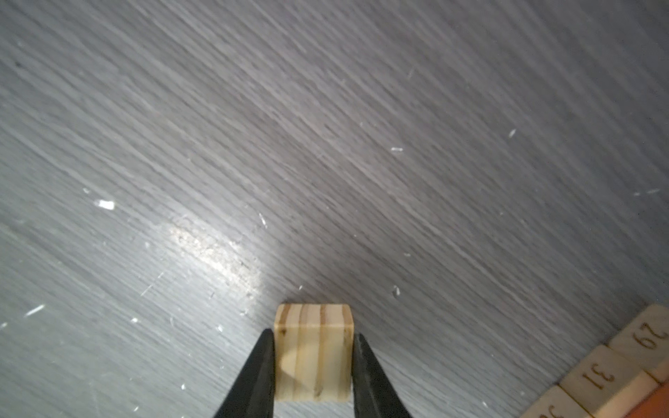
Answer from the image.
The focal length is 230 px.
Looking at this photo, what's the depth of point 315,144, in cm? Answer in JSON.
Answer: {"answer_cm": 8.6}
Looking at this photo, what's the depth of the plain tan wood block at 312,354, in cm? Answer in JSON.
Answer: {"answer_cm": 8.6}
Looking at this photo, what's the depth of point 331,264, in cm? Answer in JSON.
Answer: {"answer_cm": 9.4}
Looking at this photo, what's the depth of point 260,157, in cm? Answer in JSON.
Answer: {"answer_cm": 8.7}
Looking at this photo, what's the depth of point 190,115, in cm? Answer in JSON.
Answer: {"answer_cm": 8.4}
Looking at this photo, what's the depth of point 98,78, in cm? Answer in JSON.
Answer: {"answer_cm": 8.3}
